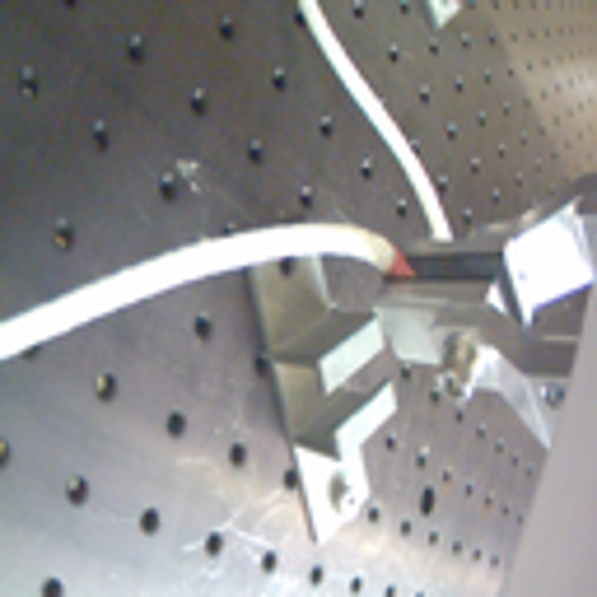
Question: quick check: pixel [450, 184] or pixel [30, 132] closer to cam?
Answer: Pixel [30, 132]

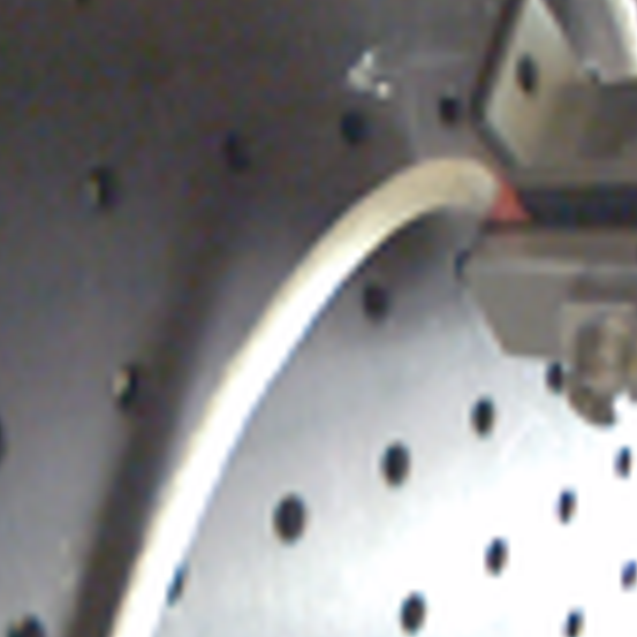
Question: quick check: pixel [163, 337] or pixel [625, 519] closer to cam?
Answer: Pixel [163, 337]

